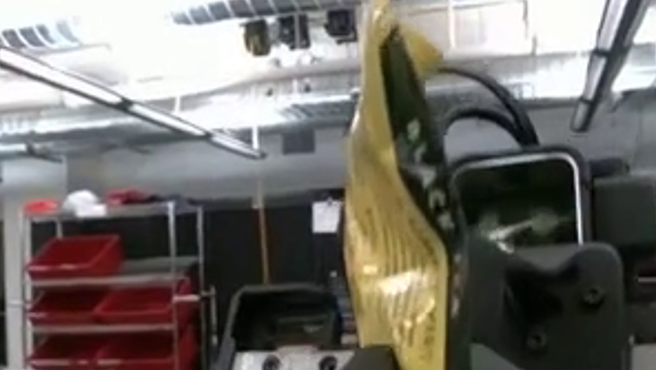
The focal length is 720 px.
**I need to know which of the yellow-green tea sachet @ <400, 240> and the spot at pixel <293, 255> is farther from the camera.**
spot at pixel <293, 255>

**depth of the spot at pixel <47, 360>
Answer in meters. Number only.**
4.96

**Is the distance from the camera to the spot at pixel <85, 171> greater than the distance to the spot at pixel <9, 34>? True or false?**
True.

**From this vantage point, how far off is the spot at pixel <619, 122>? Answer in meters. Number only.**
4.70

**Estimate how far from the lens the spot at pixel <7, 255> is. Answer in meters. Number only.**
5.12

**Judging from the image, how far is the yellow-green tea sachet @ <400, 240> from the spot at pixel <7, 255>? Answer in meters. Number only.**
5.53

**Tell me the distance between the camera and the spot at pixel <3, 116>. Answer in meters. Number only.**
5.01

